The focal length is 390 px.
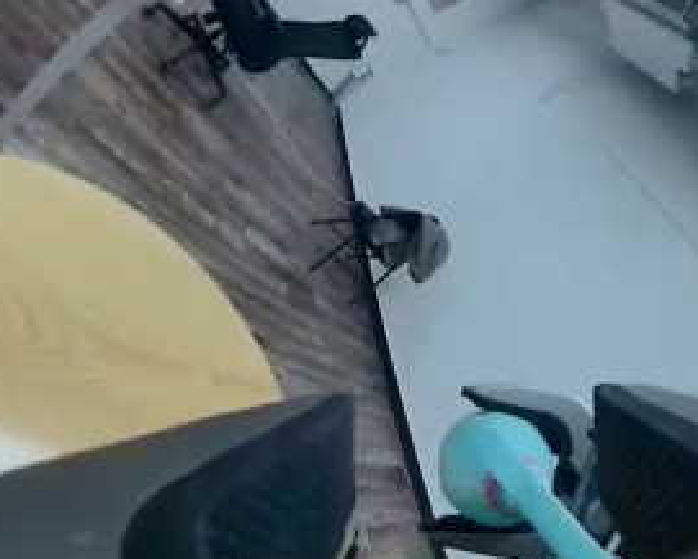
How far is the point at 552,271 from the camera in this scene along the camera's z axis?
2569 millimetres

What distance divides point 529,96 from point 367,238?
240.4 cm

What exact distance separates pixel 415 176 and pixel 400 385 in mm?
2031

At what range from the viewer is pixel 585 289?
7.759 ft

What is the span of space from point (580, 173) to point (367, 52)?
3.483 metres

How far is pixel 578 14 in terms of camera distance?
353.9 centimetres

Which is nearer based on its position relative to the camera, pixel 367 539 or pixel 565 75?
pixel 367 539

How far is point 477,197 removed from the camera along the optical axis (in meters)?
3.243

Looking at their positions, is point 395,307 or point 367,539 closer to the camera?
point 367,539

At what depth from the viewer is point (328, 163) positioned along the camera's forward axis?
13.263 ft

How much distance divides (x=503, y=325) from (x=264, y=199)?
1.861 m

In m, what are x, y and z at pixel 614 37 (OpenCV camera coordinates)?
(2.432, -2.299, 2.633)

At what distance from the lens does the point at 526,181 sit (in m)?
3.001

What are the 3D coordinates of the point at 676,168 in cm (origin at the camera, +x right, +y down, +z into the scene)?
(248.4, -78.2, 220.1)

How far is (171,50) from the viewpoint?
7.331ft

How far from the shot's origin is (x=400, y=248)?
270.2 cm

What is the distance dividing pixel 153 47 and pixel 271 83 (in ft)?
5.366

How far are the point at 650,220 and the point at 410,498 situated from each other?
256.1 cm

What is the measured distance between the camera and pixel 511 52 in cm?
387.8

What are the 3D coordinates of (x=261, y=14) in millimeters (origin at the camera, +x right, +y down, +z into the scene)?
(-615, -1525, 2060)
